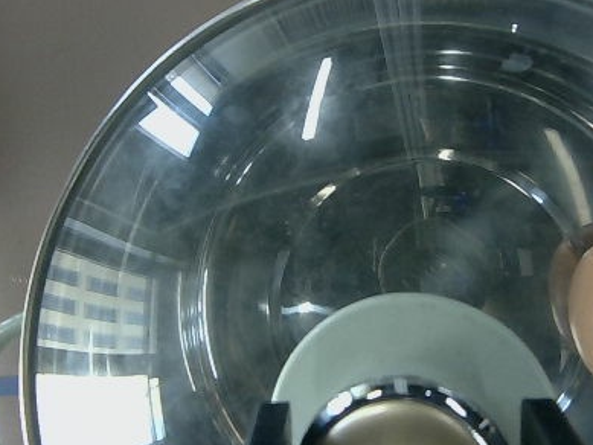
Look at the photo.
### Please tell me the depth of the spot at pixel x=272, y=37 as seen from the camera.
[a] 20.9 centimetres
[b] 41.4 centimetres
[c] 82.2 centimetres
a

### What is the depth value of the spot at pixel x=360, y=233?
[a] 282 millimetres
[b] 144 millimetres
a

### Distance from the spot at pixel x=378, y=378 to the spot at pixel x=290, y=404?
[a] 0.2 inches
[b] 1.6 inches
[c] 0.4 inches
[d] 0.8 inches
d

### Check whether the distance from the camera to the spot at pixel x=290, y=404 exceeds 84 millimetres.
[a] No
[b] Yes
b

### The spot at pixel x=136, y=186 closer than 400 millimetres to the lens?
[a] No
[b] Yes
b

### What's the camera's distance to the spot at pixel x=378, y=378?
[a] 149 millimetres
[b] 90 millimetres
a

